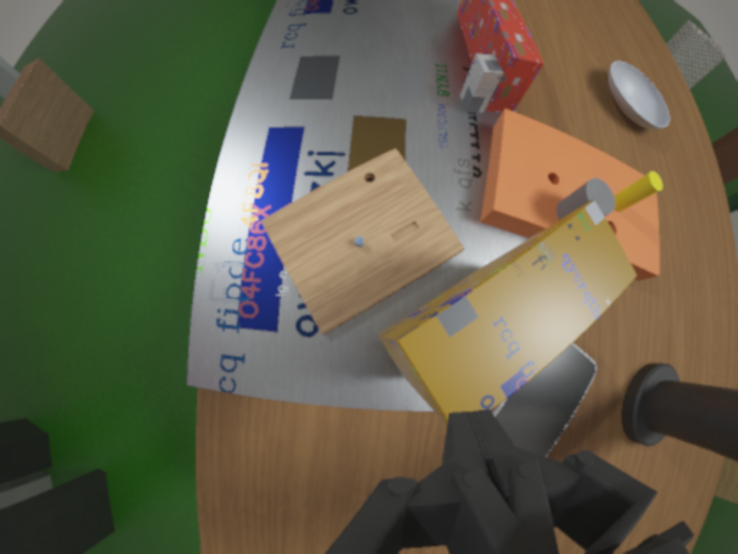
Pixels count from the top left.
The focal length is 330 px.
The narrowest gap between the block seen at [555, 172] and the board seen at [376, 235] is 1 inch.
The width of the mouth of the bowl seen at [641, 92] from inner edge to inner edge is 4 inches.
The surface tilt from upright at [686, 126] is 90°.
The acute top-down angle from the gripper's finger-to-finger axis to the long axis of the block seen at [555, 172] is 16°.
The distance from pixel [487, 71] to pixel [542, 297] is 9 inches.
